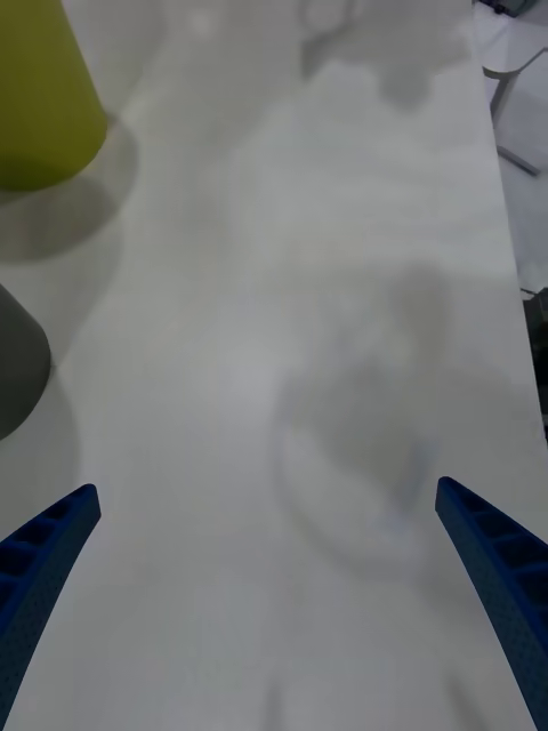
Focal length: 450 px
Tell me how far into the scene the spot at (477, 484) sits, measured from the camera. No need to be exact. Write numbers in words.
three hundred forty-three millimetres
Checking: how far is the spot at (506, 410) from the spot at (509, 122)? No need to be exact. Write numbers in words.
one thousand five hundred eight millimetres
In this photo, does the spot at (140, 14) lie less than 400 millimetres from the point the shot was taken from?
no
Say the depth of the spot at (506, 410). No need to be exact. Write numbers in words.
three hundred sixty millimetres
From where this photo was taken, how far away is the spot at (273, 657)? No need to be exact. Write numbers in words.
three hundred thirteen millimetres
